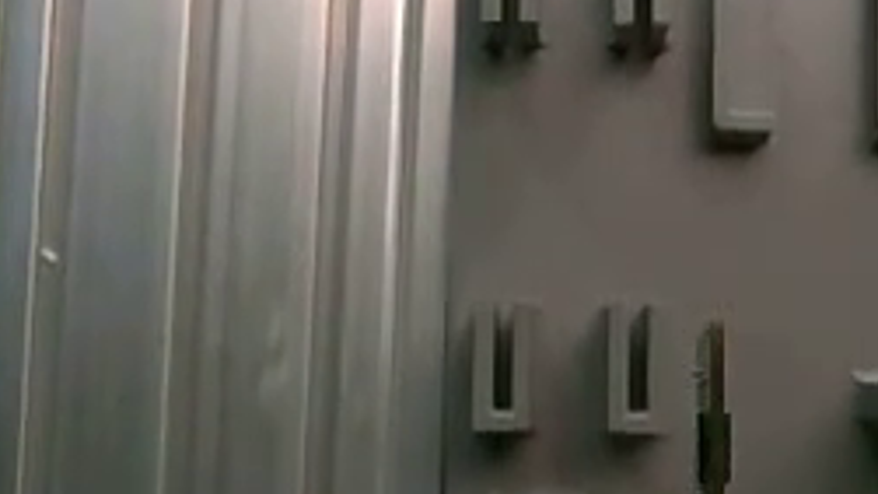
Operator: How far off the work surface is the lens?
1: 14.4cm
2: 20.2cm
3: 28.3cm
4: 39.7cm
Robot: 4
